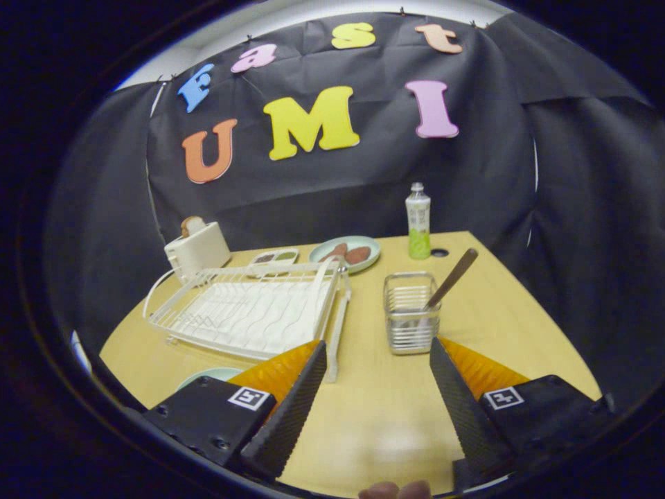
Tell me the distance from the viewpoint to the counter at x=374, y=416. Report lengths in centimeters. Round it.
18 centimeters, roughly.
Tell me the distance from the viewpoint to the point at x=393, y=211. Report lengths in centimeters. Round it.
81 centimeters, roughly.
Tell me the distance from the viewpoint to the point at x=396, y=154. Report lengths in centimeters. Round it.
72 centimeters, roughly.
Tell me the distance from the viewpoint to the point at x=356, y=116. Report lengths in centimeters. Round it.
69 centimeters, roughly.
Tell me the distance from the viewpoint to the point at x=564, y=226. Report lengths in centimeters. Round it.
45 centimeters, roughly.
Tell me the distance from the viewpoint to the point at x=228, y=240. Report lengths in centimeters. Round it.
98 centimeters, roughly.
